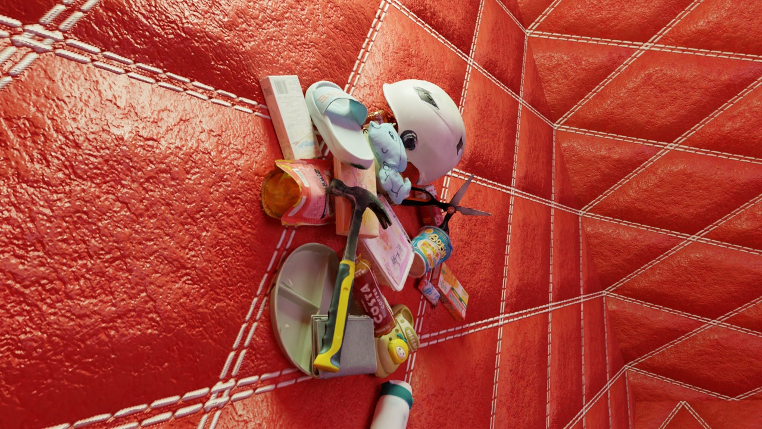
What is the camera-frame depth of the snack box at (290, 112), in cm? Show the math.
Edge pixels: (277, 75), (303, 159)
Physical size across the view: about 15.8 cm
Size in pixels = sqrt((303 - 277)^2 + (159 - 75)^2) = 88 px
Focal length: about 550 px
Distance from the camera = focal length * physical size / size in pixels = 550 * 15.8 / 88 = 98.8 cm
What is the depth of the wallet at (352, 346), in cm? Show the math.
Edge pixels: (312, 346), (375, 346)
Physical size across the view: about 10.6 cm
Size in pixels = 375 - 312 = 63 px
Distance from the camera = focal length * physical size / size in pixels = 550 * 10.6 / 63 = 92.5 cm
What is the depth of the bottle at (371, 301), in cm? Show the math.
Edge pixels: (356, 258), (390, 331)
Physical size across the view: about 14.9 cm
Size in pixels = sqrt((390 - 356)^2 + (331 - 258)^2) = 81 px
Distance from the camera = focal length * physical size / size in pixels = 550 * 14.9 / 81 = 101.2 cm
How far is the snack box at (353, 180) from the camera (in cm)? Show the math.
Edge pixels: (335, 157), (339, 235)
Physical size across the view: about 14.5 cm
Size in pixels = sqrt((339 - 335)^2 + (235 - 157)^2) = 78 px
Distance from the camera = focal length * physical size / size in pixels = 550 * 14.5 / 78 = 102.2 cm
